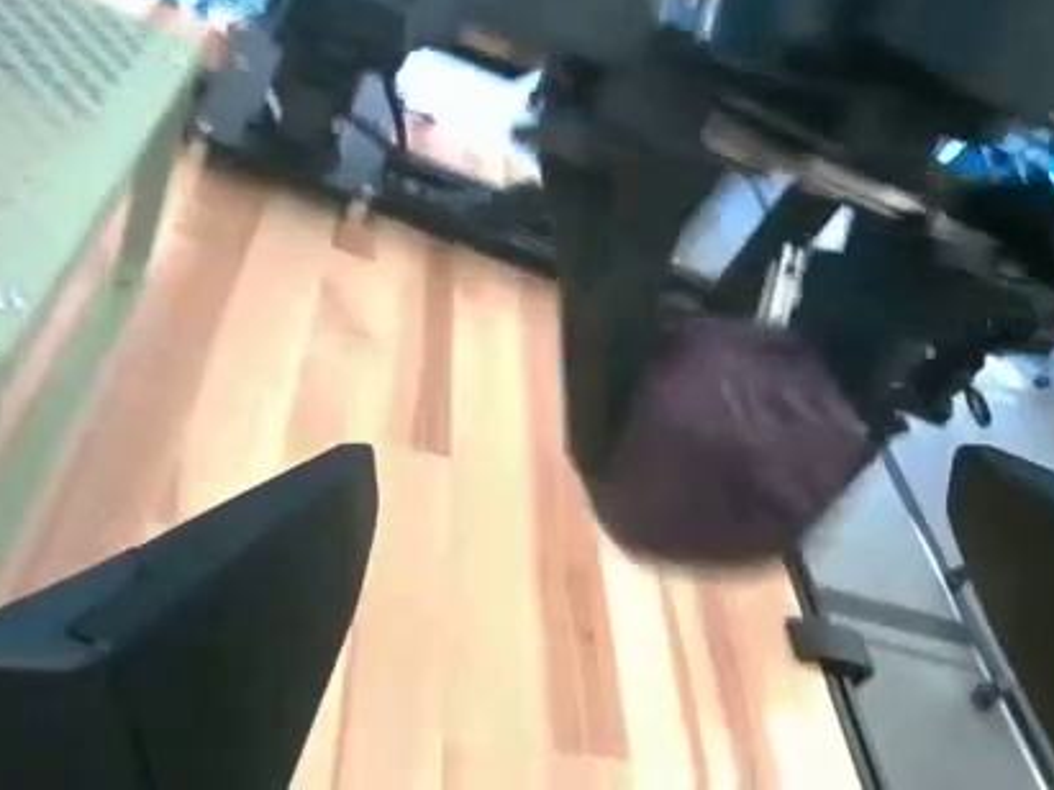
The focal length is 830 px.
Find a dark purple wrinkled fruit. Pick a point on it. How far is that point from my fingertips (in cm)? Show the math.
Where the fingertips would meet: pixel (680, 482), depth: about 11.0 cm
Dark purple wrinkled fruit: pixel (742, 452), depth: about 17.0 cm
Forward = object depth - fingertip depth = 17.0 - 11.0 = 6.0 cm
Right of the fingertips: about 1.8 cm
Down from the fingertips: about 0.5 cm
Distance = sqrt(forward^2 + right^2 + down^2) = sqrt(6.0^2 + 1.8^2 + 0.5^2) = 6.3 cm
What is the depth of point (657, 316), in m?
0.172
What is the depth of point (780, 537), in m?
0.177
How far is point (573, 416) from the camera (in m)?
0.185
